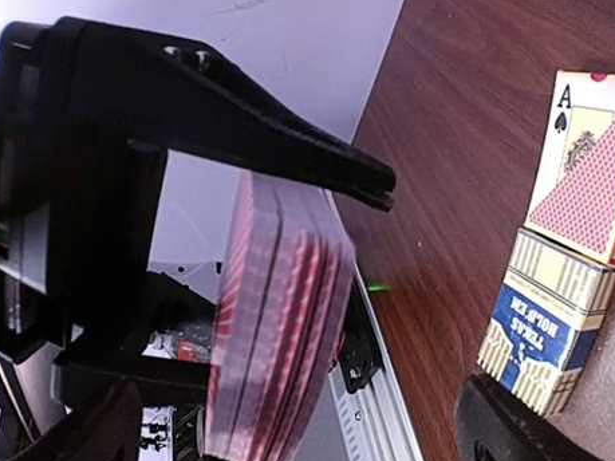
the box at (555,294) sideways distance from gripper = Right 136 millimetres
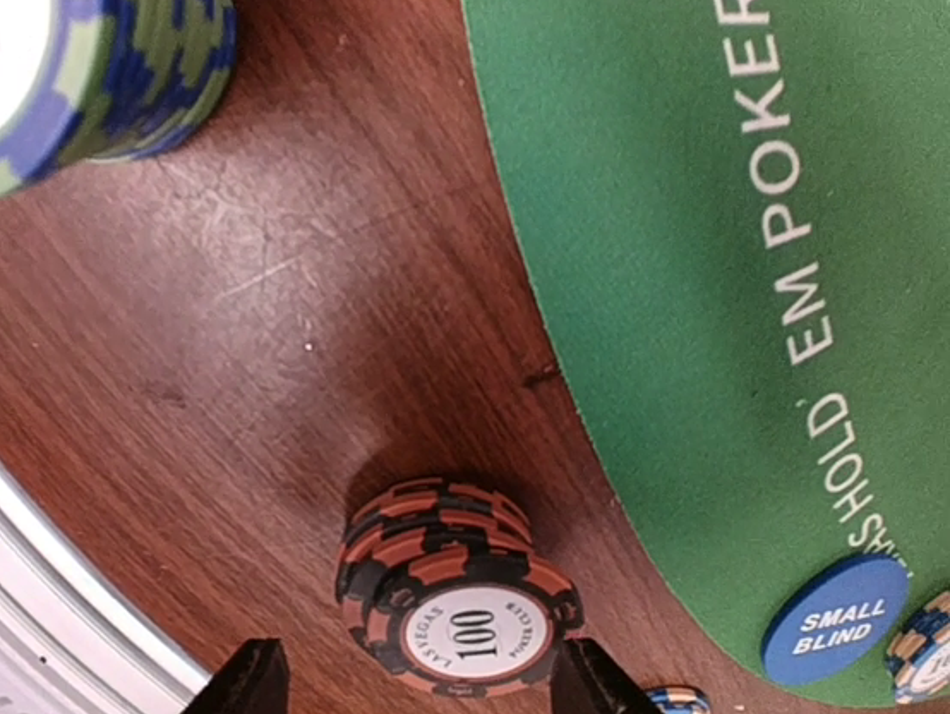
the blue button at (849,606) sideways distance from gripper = Right 115 millimetres
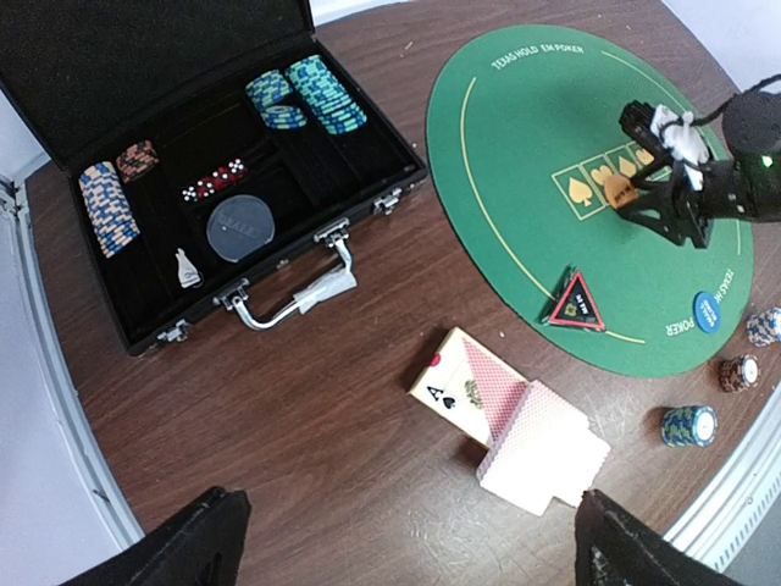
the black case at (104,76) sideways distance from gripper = Left 272 millimetres
